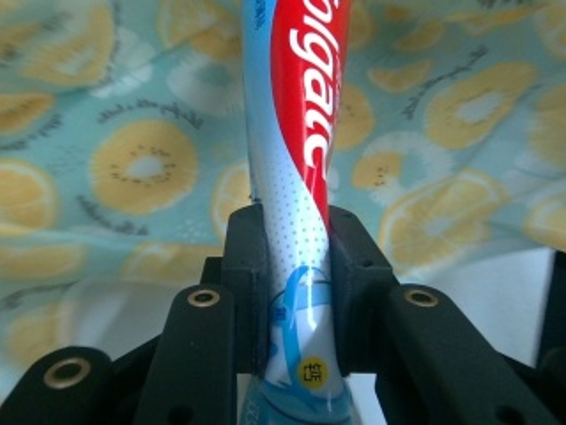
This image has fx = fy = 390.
Question: Does the spot at x=137, y=298 sit beyond the 10 cm mark from the camera? (yes/no)
Answer: yes

Question: What's the camera depth reading for the spot at x=147, y=317?
Answer: approx. 14.5 cm

Question: Does the gap between the lens and the spot at x=402, y=146 exceed 9 cm? (yes/no)
Answer: yes

